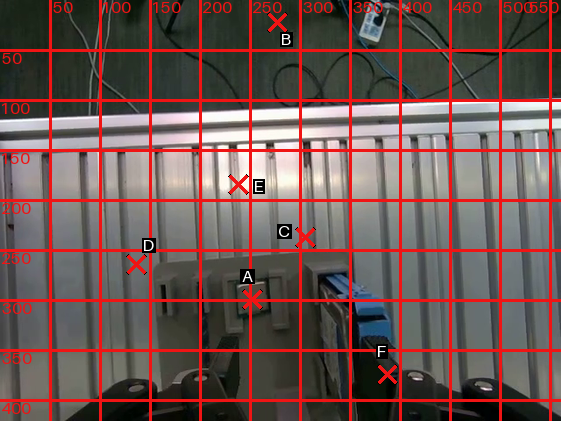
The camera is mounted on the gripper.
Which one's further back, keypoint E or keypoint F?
Keypoint E
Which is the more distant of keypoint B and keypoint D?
Keypoint B
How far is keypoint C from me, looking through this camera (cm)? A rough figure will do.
38 centimeters
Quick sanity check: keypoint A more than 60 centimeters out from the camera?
No
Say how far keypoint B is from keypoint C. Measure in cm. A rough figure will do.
112 centimeters
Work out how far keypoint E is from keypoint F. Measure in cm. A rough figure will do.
29 centimeters
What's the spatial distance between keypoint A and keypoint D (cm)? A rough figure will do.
13 centimeters
